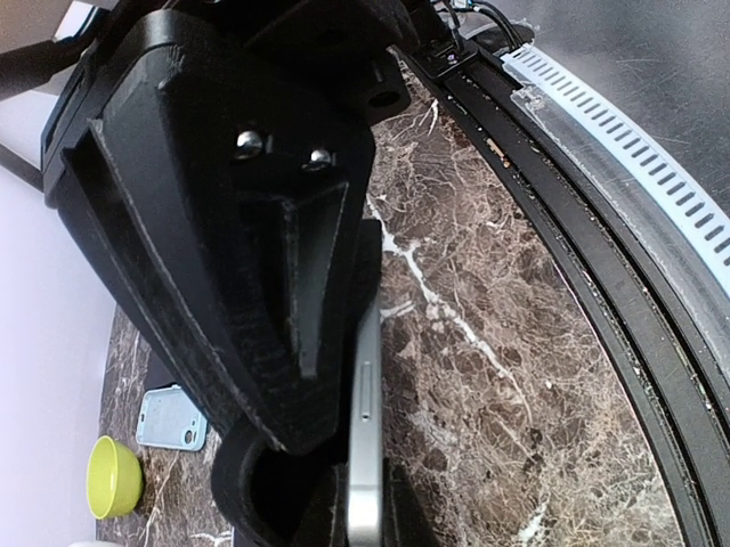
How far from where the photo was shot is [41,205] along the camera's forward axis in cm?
66.5

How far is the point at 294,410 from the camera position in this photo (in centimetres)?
7.5

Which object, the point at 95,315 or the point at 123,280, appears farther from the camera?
the point at 95,315

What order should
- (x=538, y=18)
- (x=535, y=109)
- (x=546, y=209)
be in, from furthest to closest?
(x=538, y=18)
(x=535, y=109)
(x=546, y=209)

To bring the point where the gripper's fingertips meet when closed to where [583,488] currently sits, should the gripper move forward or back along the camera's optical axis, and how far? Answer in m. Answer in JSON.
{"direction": "forward", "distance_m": 0.082}

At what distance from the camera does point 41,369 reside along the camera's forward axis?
0.53m

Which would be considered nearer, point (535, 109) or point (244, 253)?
point (244, 253)

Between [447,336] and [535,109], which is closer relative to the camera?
[447,336]

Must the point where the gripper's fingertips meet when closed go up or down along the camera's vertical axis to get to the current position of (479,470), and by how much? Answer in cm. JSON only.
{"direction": "down", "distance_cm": 6.8}

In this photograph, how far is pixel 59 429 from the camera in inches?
19.77

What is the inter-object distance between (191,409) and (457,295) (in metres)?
0.32

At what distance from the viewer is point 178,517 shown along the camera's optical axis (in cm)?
34.2

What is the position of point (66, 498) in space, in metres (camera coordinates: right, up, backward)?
(-0.472, -0.366, -0.444)

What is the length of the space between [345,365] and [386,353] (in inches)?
7.75

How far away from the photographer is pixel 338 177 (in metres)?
0.09

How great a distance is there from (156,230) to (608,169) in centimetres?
30.0

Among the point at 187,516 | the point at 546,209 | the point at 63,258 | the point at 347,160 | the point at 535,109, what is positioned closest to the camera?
the point at 347,160

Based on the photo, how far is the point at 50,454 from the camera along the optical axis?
1.520 ft

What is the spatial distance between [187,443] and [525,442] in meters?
0.35

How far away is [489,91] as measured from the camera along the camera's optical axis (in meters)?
0.35

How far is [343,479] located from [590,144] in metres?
0.30

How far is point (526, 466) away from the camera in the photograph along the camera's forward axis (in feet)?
0.66

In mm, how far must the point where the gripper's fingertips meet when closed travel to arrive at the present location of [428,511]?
169

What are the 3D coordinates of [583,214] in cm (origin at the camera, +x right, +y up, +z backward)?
(16.5, 4.3, -24.8)

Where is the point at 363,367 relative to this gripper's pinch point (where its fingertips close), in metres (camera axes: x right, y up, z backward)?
(0.000, 0.030, -0.008)

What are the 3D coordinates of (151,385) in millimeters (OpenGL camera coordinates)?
(-278, -151, -469)

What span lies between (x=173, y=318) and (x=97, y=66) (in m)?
0.06
